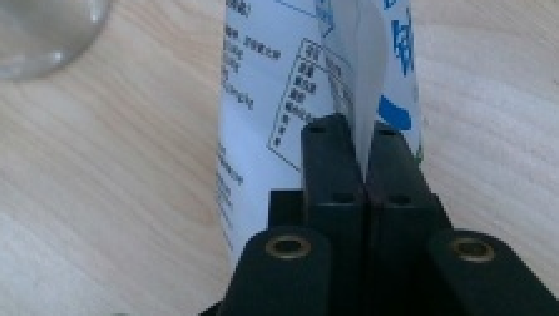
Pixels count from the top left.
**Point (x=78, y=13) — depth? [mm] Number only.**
216

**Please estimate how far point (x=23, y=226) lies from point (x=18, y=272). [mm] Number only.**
17

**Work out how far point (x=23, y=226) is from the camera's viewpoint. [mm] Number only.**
219

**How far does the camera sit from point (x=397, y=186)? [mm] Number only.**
85

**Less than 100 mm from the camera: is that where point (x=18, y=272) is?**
Nope

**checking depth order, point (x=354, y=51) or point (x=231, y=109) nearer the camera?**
point (x=354, y=51)

